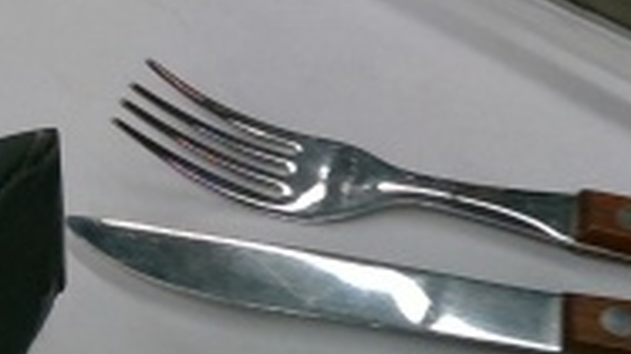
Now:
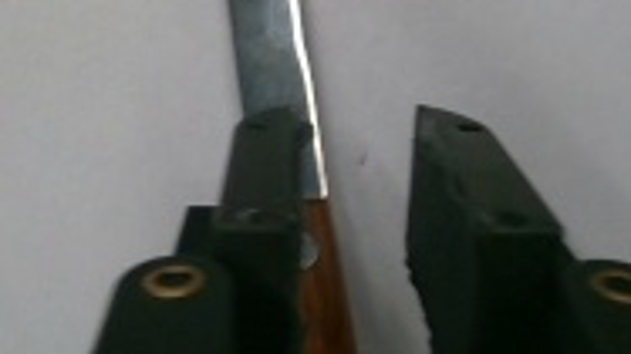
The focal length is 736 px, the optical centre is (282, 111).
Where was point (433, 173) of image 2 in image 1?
on the gripper
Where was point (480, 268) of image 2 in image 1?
on the gripper
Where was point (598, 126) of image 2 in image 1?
out of view
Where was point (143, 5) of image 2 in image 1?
out of view
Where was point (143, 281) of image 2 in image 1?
on the gripper
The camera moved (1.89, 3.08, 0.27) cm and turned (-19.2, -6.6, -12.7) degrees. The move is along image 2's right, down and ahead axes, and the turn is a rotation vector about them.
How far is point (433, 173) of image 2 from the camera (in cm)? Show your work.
Match in image 1: it moves with the camera, so can't triangulate
Depth ~ 8.7 cm
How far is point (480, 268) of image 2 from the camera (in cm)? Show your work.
Match in image 1: it moves with the camera, so can't triangulate
Depth ~ 7.2 cm
